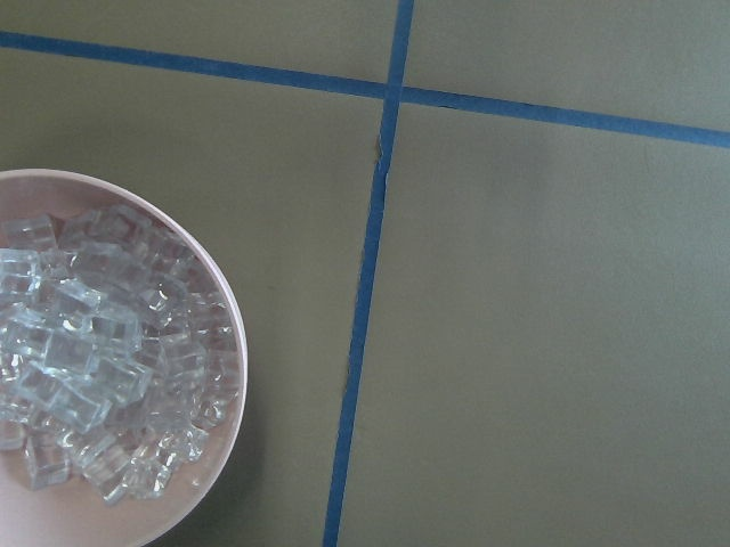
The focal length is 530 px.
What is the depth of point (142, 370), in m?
0.304
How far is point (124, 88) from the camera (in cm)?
34.8
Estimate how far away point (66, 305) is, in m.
0.298
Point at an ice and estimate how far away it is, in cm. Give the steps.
Position in the image: (24, 233)
Endpoints: (27, 219), (32, 249)
Size in pixels = sqrt((32 - 27)^2 + (249 - 219)^2) = 30 px
Real size: about 1.7 cm
Distance = focal length * real size / size in pixels = 530 * 1.7 / 30 = 30.0 cm
